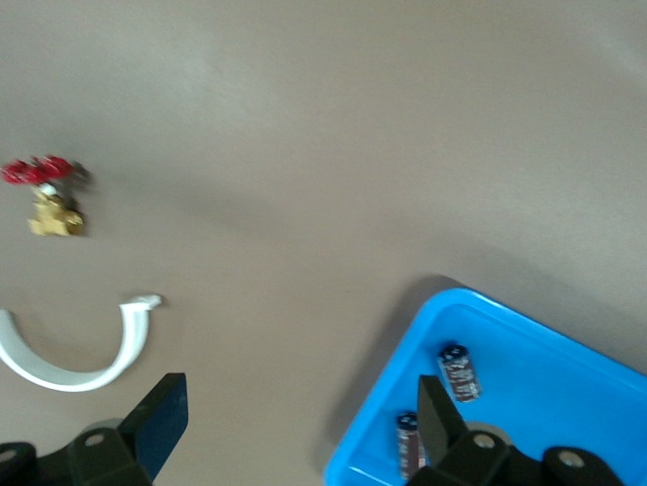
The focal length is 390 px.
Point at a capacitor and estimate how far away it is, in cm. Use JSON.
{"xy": [455, 361], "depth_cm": 35.5}
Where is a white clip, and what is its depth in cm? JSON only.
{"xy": [18, 356], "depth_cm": 41.0}
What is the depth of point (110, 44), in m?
0.351
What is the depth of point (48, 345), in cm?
42.3
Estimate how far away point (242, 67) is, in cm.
34.8
